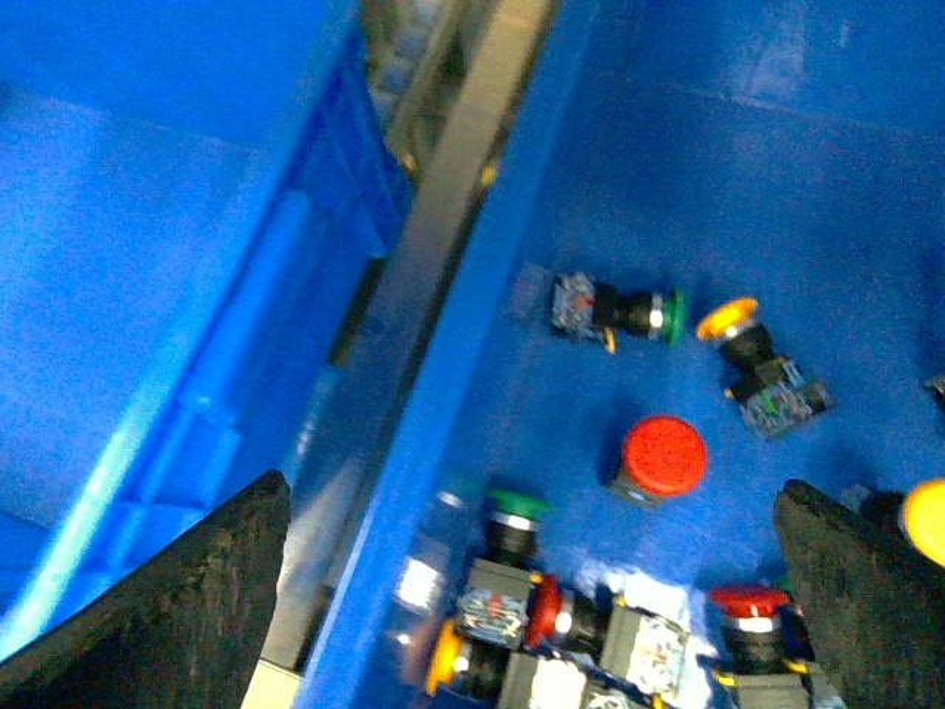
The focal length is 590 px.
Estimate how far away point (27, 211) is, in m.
0.431
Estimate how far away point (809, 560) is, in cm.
8.8
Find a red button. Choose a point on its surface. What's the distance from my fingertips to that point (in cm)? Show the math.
Where the fingertips would meet: at (523, 487), depth ≈ 10.2 cm
Red button: at (660, 454), depth ≈ 26.2 cm
Ahead = object depth − fingertip depth = 26.2 − 10.2 = 16.0 cm
Right of the fingertips ≈ 7.5 cm
Down from the fingertips ≈ 1.9 cm
Straight-line distance = √(ahead² + right² + down²) = √(16.0² + 7.5² + 1.9²) = 17.8 cm
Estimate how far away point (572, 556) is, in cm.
31.6
